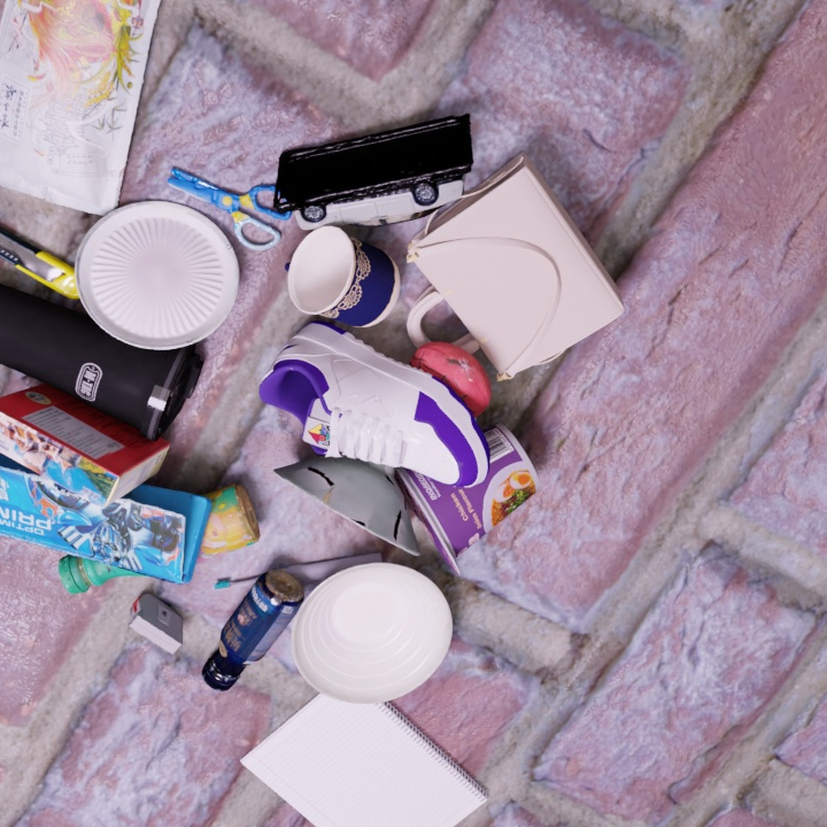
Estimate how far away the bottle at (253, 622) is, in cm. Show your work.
Edges: (292, 573), (212, 688)
Physical size ≈ 15.2 cm
Size in pixels = √((292 - 212)² + (688 - 573)²) = 140 px
Focal length ≈ 1050 px
Depth = focal length × physical size / size in pixels = 1050 × 15.2 / 140 = 114.0 cm
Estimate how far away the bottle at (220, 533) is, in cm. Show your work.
Edges: (58, 573), (255, 511)
Physical size ≈ 21.9 cm
Size in pixels = √((255 - 58)² + (573 - 511)²) = 207 px
Depth = focal length × physical size / size in pixels = 1050 × 21.9 / 207 = 111.1 cm
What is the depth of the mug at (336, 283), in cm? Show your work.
Edges: (286, 276), (400, 276)
Physical size ≈ 11.3 cm
Size in pixels = 400 - 286 = 114 px
Depth = focal length × physical size / size in pixels = 1050 × 11.3 / 114 = 104.1 cm
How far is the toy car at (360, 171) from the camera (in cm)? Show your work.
Edges: (273, 201), (472, 159)
Physical size ≈ 19.5 cm
Size in pixels = √((472 - 273)² + (201 - 159)²) = 203 px
Depth = focal length × physical size / size in pixels = 1050 × 19.5 / 203 = 100.9 cm
